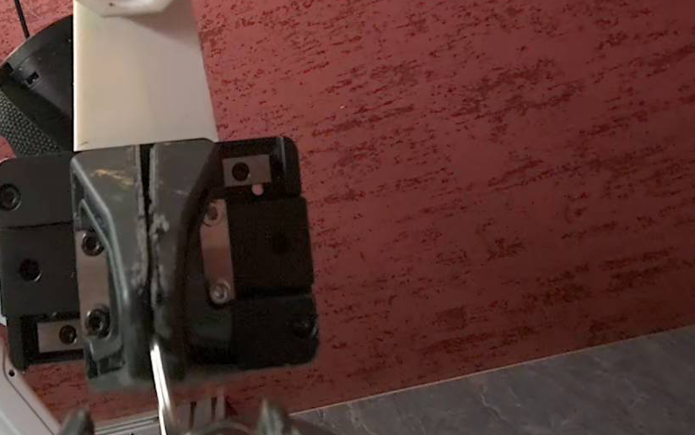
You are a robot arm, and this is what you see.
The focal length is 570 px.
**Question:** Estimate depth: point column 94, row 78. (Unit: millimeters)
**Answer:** Roughly 174 mm.

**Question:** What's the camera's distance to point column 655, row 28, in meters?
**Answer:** About 0.715 m.

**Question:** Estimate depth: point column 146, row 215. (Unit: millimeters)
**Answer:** Its depth is about 135 mm.

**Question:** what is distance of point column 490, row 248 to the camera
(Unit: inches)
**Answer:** Looks like 31.0 in.

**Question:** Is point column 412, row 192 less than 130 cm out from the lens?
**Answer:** yes

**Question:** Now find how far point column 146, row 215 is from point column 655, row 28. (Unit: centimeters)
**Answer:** About 71.2 cm, straight-line.

